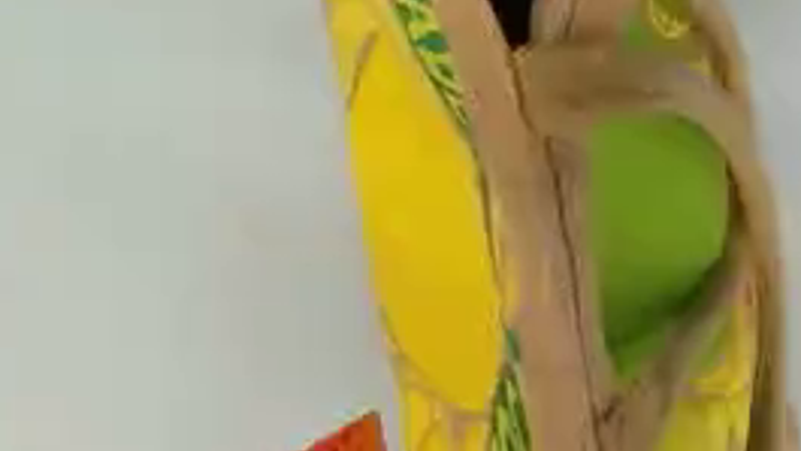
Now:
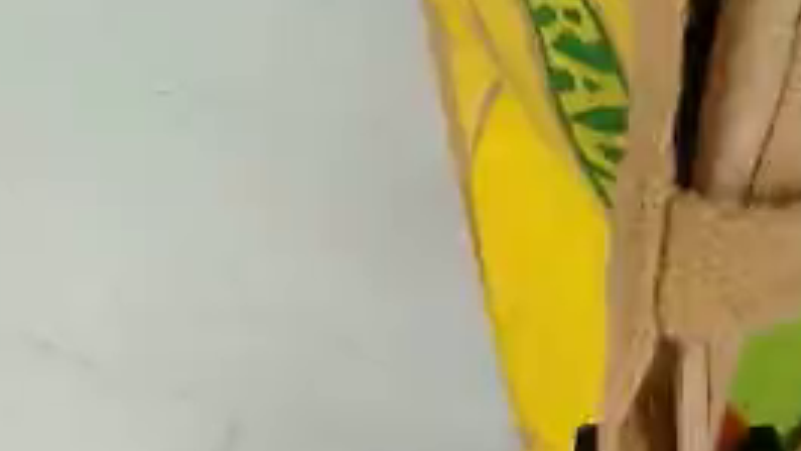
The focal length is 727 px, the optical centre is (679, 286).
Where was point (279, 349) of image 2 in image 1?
out of view
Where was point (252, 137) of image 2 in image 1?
[47, 336]
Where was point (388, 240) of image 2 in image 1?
[209, 432]
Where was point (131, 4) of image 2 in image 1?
out of view
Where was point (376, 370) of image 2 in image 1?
out of view
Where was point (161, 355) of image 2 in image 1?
out of view
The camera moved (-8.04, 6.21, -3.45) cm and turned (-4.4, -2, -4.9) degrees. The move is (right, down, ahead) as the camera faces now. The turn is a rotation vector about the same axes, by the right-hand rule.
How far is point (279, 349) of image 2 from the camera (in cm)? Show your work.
Match in image 1: out of view, so can't triangulate
Estimated depth ~ 51.0 cm
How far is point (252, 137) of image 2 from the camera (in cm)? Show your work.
Match in image 1: (47, 336)
Lens distortion: small
Without the rotation = (47, 336) rotated by (4.4, 2, 4.9) degrees = (90, 228)
Shift in x = 90 - 252 = -162 px
Pixels from centre = 90 - 679 = -589 px
Depth = (focal length * move right - pixels from centre * move ahead) / shift = (727 * (-8.04) - (-589) * (-3.45)) / (-162) = (-5845.08 - 2032.05) / (-162) = -7877.13 / (-162) = 48.6 cm
